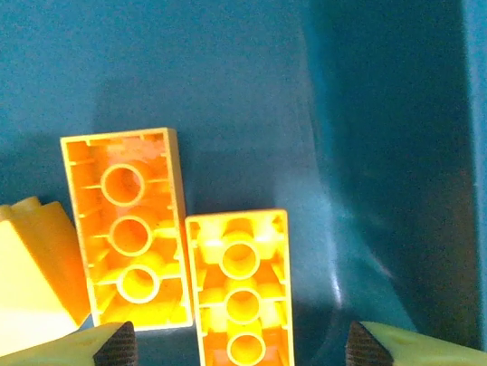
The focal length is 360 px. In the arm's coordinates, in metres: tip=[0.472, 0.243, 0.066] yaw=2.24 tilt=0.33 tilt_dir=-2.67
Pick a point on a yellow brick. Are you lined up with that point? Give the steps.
Yellow brick: at (240, 300)
Where the gripper would land: (236, 304)
Offset right in the picture: about 0.002 m
Offset up in the picture: about 0.000 m
Picture right, in the arm's axes = (cos(yaw), sin(yaw)) = (cos(2.24), sin(2.24)) = (-0.620, 0.784)
Picture up, in the arm's axes = (-sin(yaw), cos(yaw)) = (-0.784, -0.620)
Move = offset right * picture right + offset up * picture up = 0.002 * (-0.620, 0.784) + 0.000 * (-0.784, -0.620) = (-0.001, 0.002) m
Target = tip + move = (0.472, 0.243) + (-0.001, 0.002) = (0.471, 0.245) m
Distance to move = sqrt((-0.001)^2 + 0.002^2) = 0.002 m
Lined up (within 0.02 m)? 0.002 < 0.02, so yes
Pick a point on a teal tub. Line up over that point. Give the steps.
Teal tub: at (398, 123)
Where the gripper would land: (236, 304)
Offset right in the picture: about 0.040 m
Offset up in the picture: about 0.056 m
Picture right, in the arm's axes = (cos(yaw), sin(yaw)) = (cos(2.24), sin(2.24)) = (-0.620, 0.784)
Picture up, in the arm's axes = (-sin(yaw), cos(yaw)) = (-0.784, -0.620)
Move = offset right * picture right + offset up * picture up = 0.040 * (-0.620, 0.784) + 0.056 * (-0.784, -0.620) = (-0.069, -0.003) m
Target = tip + move = (0.472, 0.243) + (-0.069, -0.003) = (0.403, 0.240) m
Distance to move = sqrt((-0.069)^2 + (-0.003)^2) = 0.069 m
Lined up already (within 0.02 m)? 0.069 >= 0.02, so no
